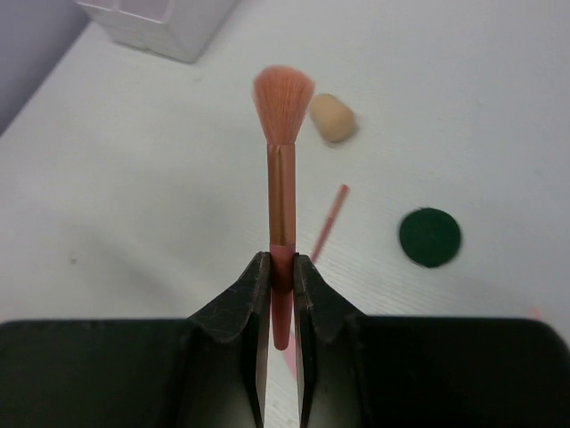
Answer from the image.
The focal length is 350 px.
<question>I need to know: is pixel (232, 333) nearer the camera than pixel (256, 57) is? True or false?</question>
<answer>true</answer>
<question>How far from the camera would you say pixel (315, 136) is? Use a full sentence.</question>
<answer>The camera's distance to pixel (315, 136) comes out to 376 millimeters.</answer>
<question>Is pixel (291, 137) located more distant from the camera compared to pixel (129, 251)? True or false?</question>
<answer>false</answer>
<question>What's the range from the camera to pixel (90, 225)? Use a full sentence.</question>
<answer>Pixel (90, 225) sits 424 millimeters from the camera.</answer>
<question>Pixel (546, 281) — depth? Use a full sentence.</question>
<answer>The camera's distance to pixel (546, 281) comes out to 268 millimeters.</answer>
